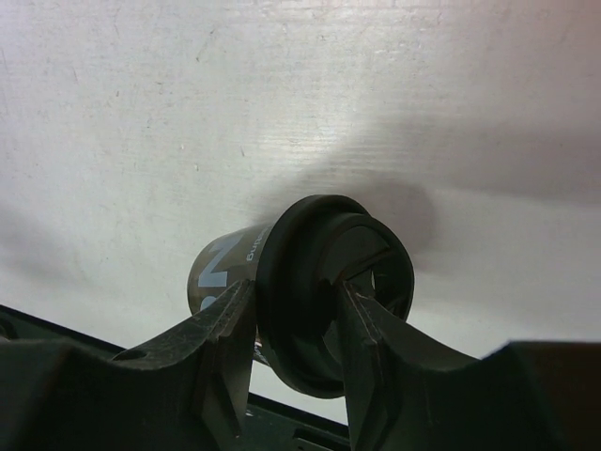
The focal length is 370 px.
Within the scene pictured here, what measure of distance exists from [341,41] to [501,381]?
0.179 metres

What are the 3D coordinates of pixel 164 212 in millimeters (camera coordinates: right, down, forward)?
(-102, -9, 281)

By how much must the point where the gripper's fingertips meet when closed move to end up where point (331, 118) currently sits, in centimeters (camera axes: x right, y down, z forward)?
(2.1, -7.6, 5.1)

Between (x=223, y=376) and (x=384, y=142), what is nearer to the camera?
(x=223, y=376)

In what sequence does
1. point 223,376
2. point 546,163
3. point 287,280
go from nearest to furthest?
point 223,376 < point 287,280 < point 546,163

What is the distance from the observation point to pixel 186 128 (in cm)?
23.7

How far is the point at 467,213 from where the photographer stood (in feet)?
0.648

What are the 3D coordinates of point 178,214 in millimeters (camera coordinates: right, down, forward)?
(-89, -7, 276)

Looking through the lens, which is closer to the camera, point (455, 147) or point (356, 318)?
point (356, 318)

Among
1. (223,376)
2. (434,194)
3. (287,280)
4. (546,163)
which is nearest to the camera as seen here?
(223,376)

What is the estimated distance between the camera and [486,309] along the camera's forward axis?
22.0 centimetres

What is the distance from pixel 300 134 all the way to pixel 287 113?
0.045 feet

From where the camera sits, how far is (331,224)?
152 millimetres

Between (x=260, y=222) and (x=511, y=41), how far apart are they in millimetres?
169

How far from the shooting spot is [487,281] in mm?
211

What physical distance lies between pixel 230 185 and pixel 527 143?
17.0cm

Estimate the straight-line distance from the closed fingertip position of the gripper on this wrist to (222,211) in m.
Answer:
0.124

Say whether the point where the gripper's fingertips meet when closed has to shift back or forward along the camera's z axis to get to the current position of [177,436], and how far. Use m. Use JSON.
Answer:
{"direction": "back", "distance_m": 0.090}

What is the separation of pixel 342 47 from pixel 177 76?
0.103 meters

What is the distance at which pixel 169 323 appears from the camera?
349mm

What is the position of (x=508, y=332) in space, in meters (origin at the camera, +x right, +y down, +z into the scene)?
(0.127, 0.065, 0.221)

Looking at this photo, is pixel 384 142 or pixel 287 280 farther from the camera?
pixel 384 142

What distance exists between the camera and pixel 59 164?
30.0 centimetres

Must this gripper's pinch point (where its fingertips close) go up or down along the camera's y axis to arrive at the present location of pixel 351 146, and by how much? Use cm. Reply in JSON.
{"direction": "up", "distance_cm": 6.2}

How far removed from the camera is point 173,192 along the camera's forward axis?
26.7cm

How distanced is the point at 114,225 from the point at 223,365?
0.884 ft

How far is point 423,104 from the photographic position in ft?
0.592
